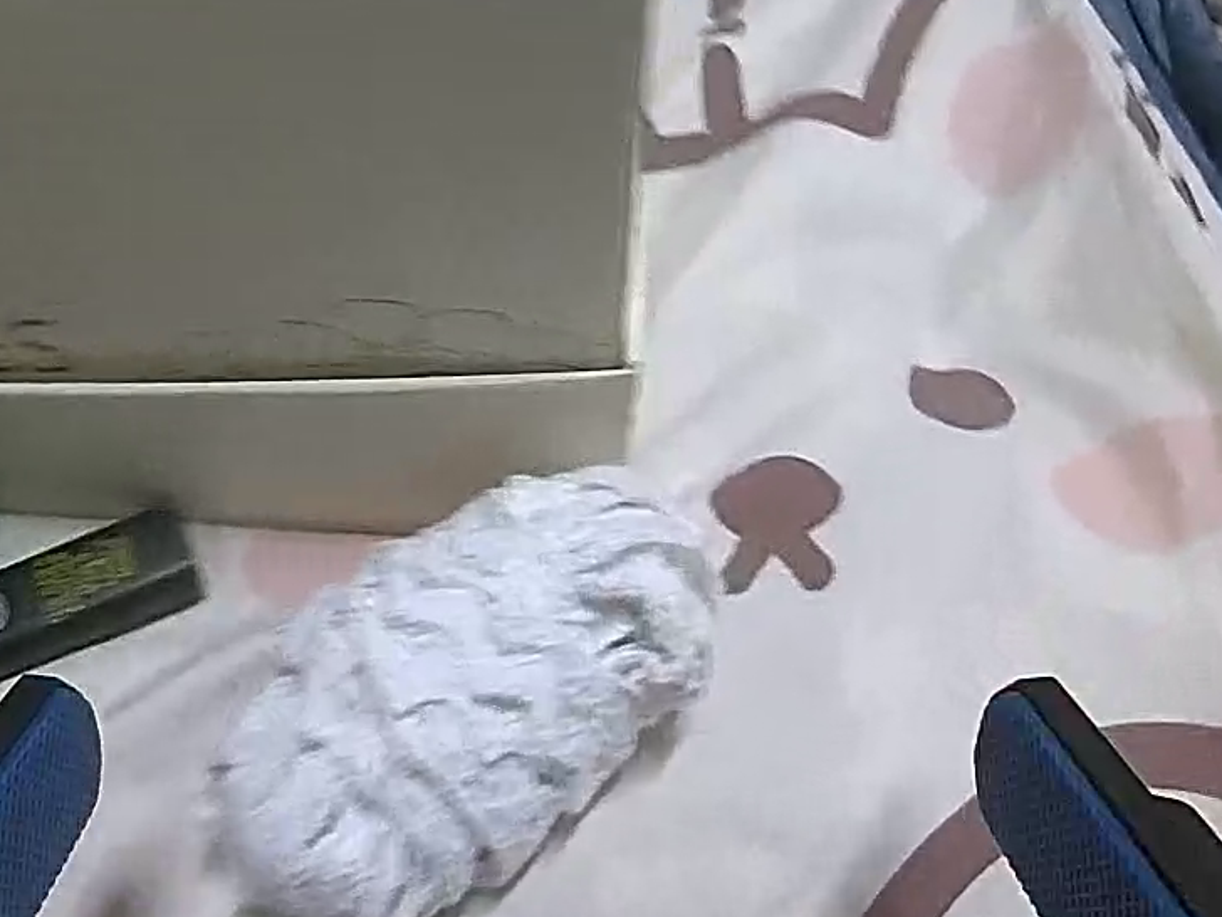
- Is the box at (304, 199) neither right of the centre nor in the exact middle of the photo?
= yes
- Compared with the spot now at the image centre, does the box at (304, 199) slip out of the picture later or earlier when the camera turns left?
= later
